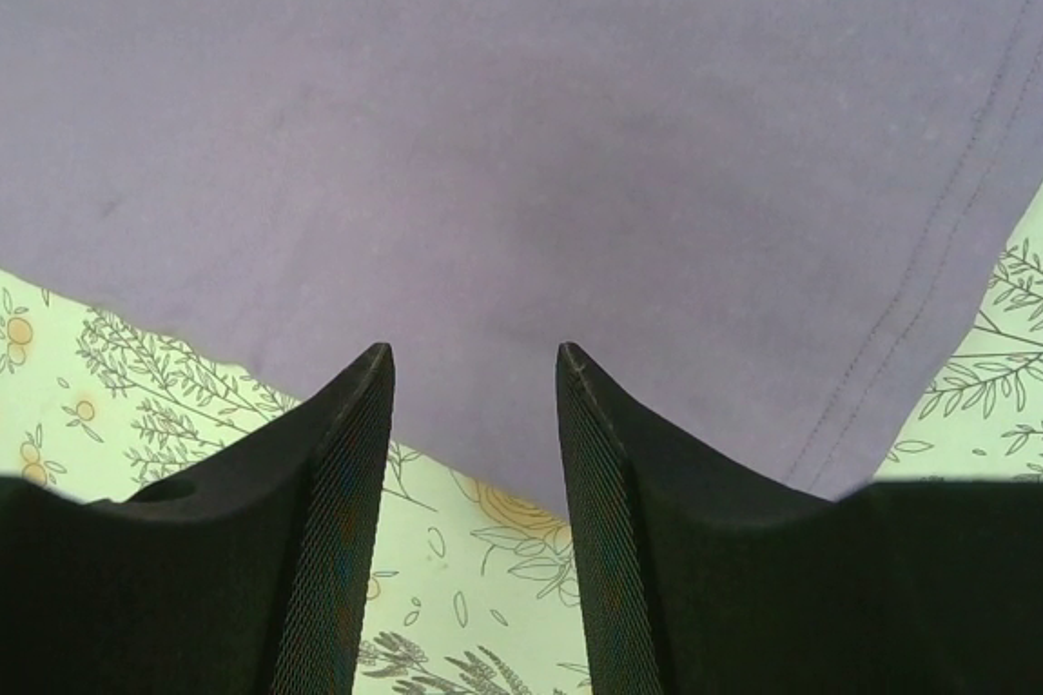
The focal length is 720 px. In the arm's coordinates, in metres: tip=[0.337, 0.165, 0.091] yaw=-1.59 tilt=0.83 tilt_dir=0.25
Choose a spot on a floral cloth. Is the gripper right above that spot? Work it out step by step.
Floral cloth: at (82, 351)
Spot straight below the gripper: (546, 309)
Offset right in the picture ≈ -0.184 m
Offset up in the picture ≈ -0.025 m
Picture right, in the arm's axes = (cos(yaw), sin(yaw)) = (cos(-1.59), sin(-1.59)) = (-0.019, -1.000)
Picture up, in the arm's axes = (-sin(yaw), cos(yaw)) = (1.000, -0.019)
Move = offset right × picture right + offset up × picture up = -0.184 × (-0.019, -1.000) + (-0.025) × (1.000, -0.019) = (-0.022, 0.184) m
New position = tip + move = (0.337, 0.165) + (-0.022, 0.184) = (0.315, 0.349) m
Length of the move = √((-0.022)² + 0.184²) = 0.185 m
Lined up (within 0.02 m)? 0.185 ≥ 0.02, so no
